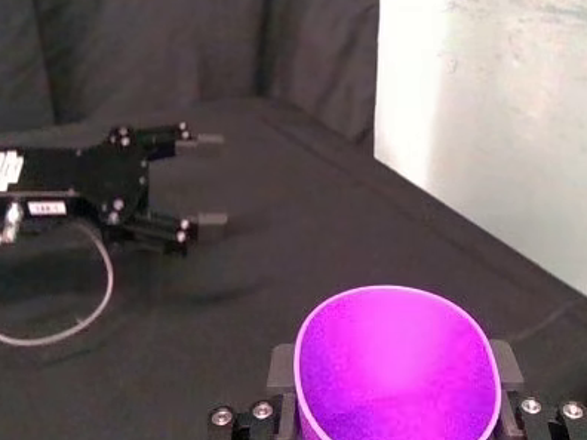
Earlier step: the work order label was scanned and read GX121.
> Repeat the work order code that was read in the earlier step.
Work order GX121
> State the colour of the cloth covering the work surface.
The cloth covering the work surface is black.
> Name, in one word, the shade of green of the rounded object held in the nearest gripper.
Purple
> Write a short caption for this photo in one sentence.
A gripper holds a rounded, cup-like object while another robot gripper rests open nearby.
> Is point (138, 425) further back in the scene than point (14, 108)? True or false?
False.
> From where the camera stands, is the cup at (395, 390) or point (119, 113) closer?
The cup at (395, 390).
